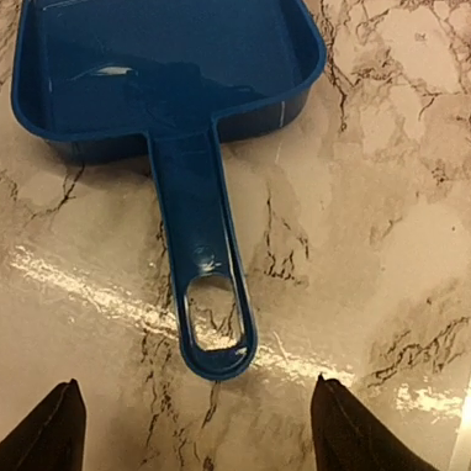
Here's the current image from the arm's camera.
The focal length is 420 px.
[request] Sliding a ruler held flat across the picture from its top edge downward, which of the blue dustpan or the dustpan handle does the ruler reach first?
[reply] the blue dustpan
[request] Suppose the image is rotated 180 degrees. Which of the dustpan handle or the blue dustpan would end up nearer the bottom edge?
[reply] the blue dustpan
